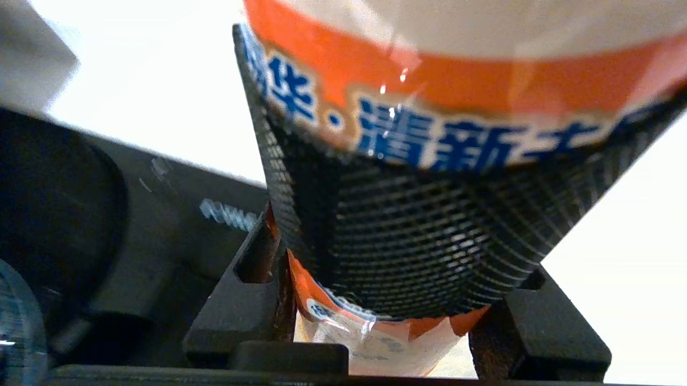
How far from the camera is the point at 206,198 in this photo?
19.6cm

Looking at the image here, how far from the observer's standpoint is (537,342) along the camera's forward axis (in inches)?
2.89

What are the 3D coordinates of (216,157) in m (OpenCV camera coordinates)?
(-0.079, -0.025, 0.213)

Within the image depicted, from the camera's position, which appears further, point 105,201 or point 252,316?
point 105,201

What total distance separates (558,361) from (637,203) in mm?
177

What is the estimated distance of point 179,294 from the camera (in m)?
0.168

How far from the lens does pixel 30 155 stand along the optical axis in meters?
0.207

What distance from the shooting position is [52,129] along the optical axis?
0.724 ft

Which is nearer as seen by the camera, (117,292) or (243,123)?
(117,292)

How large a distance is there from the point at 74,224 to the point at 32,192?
0.037 metres

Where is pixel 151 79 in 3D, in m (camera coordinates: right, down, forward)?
(-0.138, -0.085, 0.247)

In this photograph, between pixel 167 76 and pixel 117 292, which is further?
pixel 167 76

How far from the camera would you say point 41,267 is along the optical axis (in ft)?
0.562

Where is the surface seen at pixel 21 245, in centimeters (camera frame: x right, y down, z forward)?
(-16.6, 2.4, 17.6)

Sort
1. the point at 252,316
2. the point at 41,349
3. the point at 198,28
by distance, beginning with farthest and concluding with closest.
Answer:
1. the point at 198,28
2. the point at 41,349
3. the point at 252,316

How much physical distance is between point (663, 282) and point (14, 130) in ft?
1.247

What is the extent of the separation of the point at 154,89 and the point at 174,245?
12.8cm

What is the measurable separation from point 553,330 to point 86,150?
0.252 m

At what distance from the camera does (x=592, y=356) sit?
0.071 metres

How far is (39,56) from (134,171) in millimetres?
153

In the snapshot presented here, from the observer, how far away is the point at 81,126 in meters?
0.225

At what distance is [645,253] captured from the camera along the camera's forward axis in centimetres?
18.2

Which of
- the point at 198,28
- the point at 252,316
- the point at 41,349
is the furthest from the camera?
the point at 198,28
